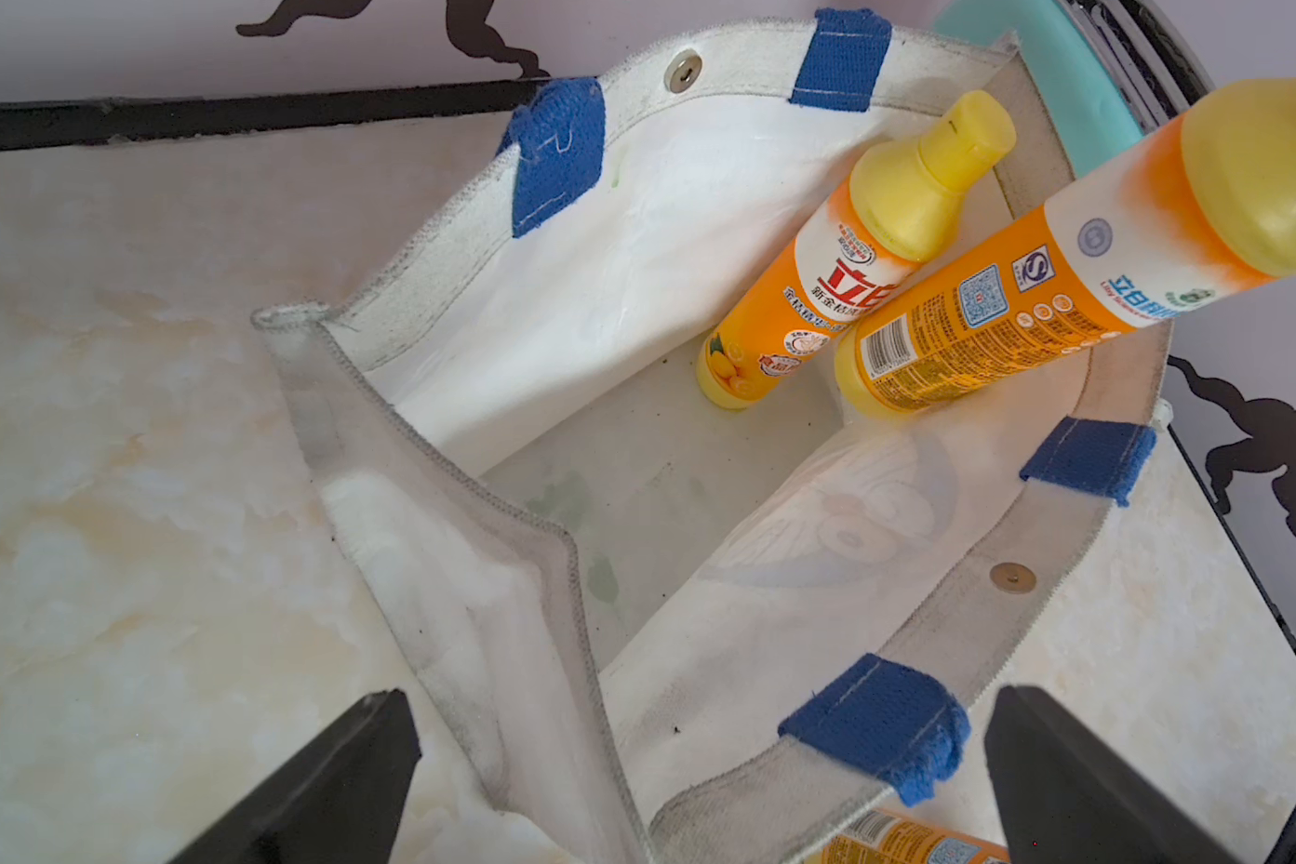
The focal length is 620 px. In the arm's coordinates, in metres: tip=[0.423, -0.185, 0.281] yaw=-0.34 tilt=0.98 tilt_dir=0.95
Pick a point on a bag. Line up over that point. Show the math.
Bag: pixel (804, 555)
Where the gripper would land: (496, 708)
Error right in the picture ≈ 0.093 m
Error up in the picture ≈ 0.050 m
Picture right, in the arm's axes = (cos(yaw), sin(yaw)) = (cos(-0.34), sin(-0.34)) = (0.943, -0.333)
Picture up, in the arm's axes = (-sin(yaw), cos(yaw)) = (0.333, 0.943)
Move = error right × picture right + error up × picture up = 0.093 × (0.943, -0.333) + 0.050 × (0.333, 0.943) = (0.104, 0.016) m
Goal = tip + move = (0.423, -0.185) + (0.104, 0.016) = (0.527, -0.169) m
Length of the move = √(0.104² + 0.016²) = 0.105 m
Already lined up (within 0.02 m)? 0.105 ≥ 0.02, so no
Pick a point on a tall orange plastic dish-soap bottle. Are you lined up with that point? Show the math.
Tall orange plastic dish-soap bottle: pixel (1238, 199)
Where the gripper would land: (496, 708)
Error right in the picture ≈ 0.144 m
Error up in the picture ≈ 0.115 m
Picture right, in the arm's axes = (cos(yaw), sin(yaw)) = (cos(-0.34), sin(-0.34)) = (0.943, -0.333)
Picture up, in the arm's axes = (-sin(yaw), cos(yaw)) = (0.333, 0.943)
Move = error right × picture right + error up × picture up = 0.144 × (0.943, -0.333) + 0.115 × (0.333, 0.943) = (0.174, 0.060) m
Goal = tip + move = (0.423, -0.185) + (0.174, 0.060) = (0.597, -0.125) m
Length of the move = √(0.174² + 0.060²) = 0.184 m
Lined up (within 0.02 m)? 0.184 ≥ 0.02, so no
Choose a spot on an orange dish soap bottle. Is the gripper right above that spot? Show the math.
Orange dish soap bottle: pixel (878, 230)
Where the gripper would land: (496, 708)
Error right in the picture ≈ 0.116 m
Error up in the picture ≈ 0.174 m
Picture right, in the arm's axes = (cos(yaw), sin(yaw)) = (cos(-0.34), sin(-0.34)) = (0.943, -0.333)
Picture up, in the arm's axes = (-sin(yaw), cos(yaw)) = (0.333, 0.943)
Move = error right × picture right + error up × picture up = 0.116 × (0.943, -0.333) + 0.174 × (0.333, 0.943) = (0.167, 0.125) m
Goal = tip + move = (0.423, -0.185) + (0.167, 0.125) = (0.590, -0.060) m
Length of the move = √(0.167² + 0.125²) = 0.209 m
Lined up (within 0.02 m)? 0.209 ≥ 0.02, so no
